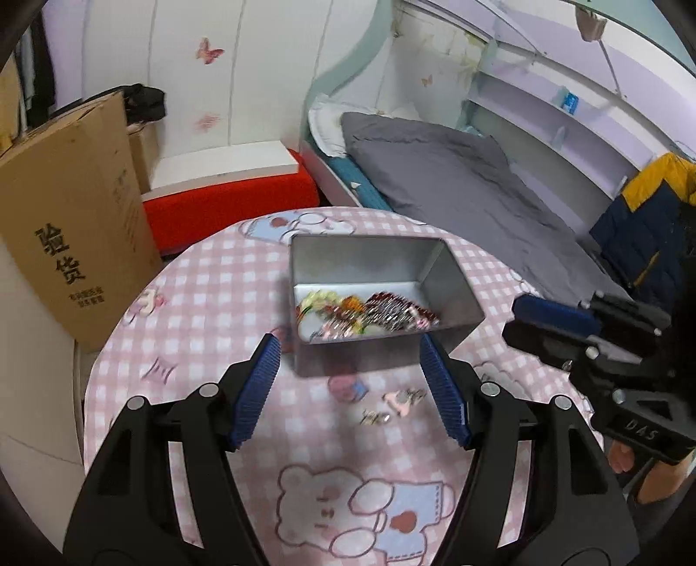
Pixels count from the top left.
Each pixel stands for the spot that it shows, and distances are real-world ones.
The segment joining point x=271, y=442 and point x=218, y=186 has a length of 101 centimetres.
distance from point x=211, y=76 to point x=318, y=371 is roughly 126 centimetres
The estimated depth of point x=211, y=76 from the camera is 83 centimetres.
Of point x=271, y=442 and point x=213, y=316, the one sitting further away is point x=213, y=316.
In the depth comparison of point x=318, y=371 and point x=258, y=205, the closer one is point x=318, y=371.
Point x=145, y=258 appears at a camera distance of 71 centimetres.
